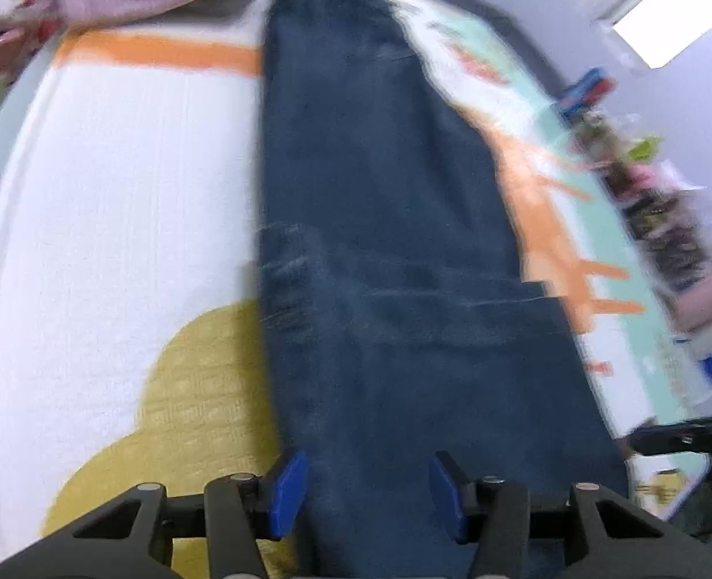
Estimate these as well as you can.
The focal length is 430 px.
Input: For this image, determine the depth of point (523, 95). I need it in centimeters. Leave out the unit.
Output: 81.1
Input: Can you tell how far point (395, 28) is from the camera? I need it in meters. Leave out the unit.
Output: 0.540
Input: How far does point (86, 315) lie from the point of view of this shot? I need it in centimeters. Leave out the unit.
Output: 20.2
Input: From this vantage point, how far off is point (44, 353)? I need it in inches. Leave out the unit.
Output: 7.2
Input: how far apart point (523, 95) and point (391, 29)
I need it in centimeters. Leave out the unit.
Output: 41.2
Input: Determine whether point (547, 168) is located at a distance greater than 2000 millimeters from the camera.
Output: no
